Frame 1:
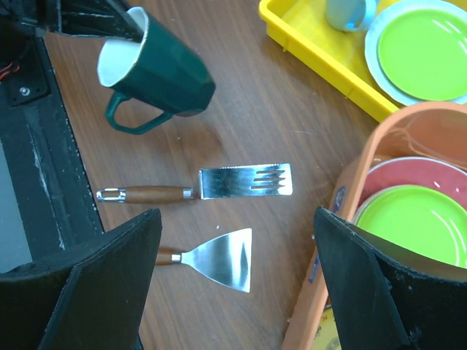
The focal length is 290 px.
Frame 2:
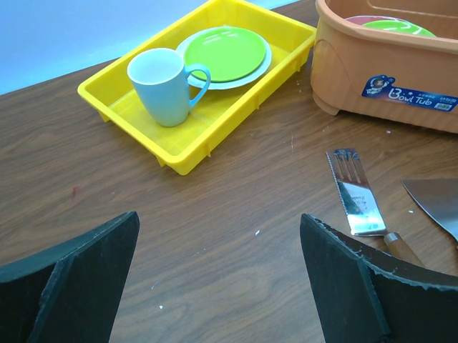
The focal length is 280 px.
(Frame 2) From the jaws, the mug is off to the left as seen in the photo.
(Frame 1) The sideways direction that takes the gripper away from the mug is right.
